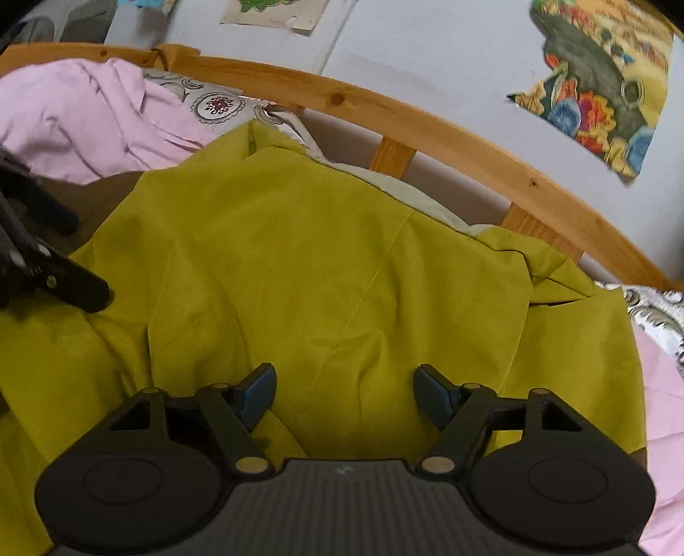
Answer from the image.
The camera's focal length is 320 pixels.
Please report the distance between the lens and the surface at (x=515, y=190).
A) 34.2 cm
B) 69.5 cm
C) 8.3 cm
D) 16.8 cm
A) 34.2 cm
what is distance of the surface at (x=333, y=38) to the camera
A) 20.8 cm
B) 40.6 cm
B) 40.6 cm
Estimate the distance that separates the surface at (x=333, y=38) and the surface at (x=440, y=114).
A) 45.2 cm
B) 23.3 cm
B) 23.3 cm
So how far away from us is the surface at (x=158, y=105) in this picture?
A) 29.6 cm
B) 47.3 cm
A) 29.6 cm
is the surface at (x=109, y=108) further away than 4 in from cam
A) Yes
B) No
A) Yes
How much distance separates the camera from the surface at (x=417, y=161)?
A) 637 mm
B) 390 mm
B) 390 mm
